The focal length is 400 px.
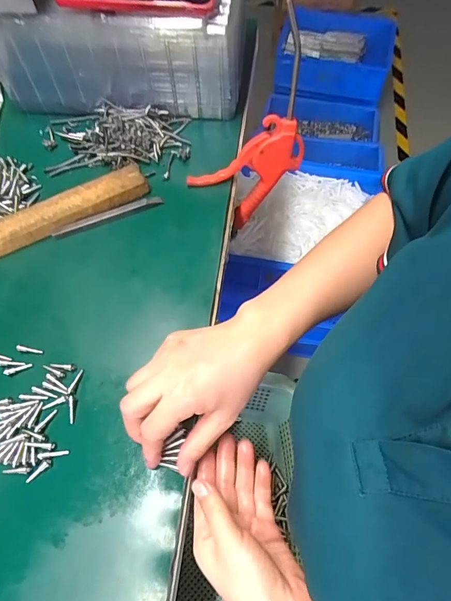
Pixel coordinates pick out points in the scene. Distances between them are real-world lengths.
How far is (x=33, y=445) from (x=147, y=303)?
0.540 feet

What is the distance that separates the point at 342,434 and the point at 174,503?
0.544ft

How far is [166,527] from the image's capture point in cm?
28.9

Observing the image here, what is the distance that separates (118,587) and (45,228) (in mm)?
342

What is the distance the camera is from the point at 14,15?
0.433 m

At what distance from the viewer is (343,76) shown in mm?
1445

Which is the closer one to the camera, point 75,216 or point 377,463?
point 377,463

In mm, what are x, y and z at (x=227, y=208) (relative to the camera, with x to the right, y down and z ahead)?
(2, -97, 455)

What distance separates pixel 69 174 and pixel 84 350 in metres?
0.223

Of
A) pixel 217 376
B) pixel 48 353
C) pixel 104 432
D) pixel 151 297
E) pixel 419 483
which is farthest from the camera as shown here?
pixel 151 297

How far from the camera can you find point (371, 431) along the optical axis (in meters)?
0.193

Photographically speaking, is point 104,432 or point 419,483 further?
point 104,432

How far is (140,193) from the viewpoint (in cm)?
45.6

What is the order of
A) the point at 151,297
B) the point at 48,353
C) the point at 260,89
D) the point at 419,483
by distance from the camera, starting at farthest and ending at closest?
the point at 260,89 → the point at 151,297 → the point at 48,353 → the point at 419,483

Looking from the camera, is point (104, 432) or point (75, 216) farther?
point (75, 216)

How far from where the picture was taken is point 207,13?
0.442 m

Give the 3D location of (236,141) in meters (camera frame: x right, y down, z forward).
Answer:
(0.013, -0.185, 0.511)

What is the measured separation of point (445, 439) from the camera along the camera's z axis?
0.558ft

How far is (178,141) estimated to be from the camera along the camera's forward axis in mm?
496

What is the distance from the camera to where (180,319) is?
0.392 m

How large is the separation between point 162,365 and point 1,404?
6.21 inches

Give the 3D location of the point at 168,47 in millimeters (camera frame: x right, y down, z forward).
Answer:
(-59, -254, 450)

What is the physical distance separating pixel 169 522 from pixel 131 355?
0.498 ft
